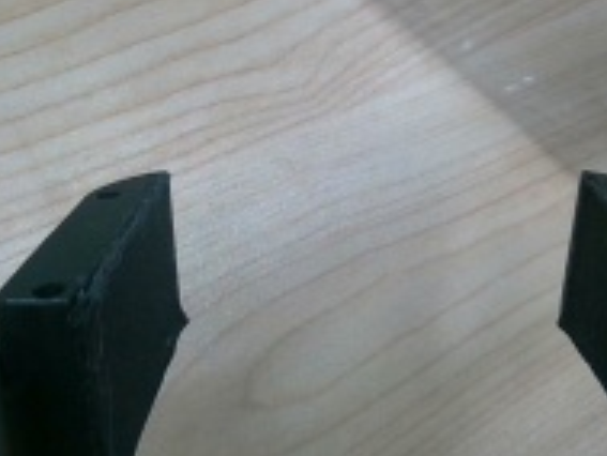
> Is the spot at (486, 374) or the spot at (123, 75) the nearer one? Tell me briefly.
It looks like the spot at (486, 374) is nearer.
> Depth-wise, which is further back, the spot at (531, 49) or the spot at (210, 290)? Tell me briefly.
The spot at (531, 49) is further.
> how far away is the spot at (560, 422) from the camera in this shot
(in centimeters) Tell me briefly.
About 12.7 centimeters.
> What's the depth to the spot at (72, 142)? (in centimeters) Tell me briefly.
The camera is 14.6 centimeters from the spot at (72, 142).
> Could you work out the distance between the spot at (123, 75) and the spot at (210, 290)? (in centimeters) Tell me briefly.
Best guess: 5.6 centimeters.
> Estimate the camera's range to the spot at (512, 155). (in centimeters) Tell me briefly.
Its depth is about 15.8 centimeters.
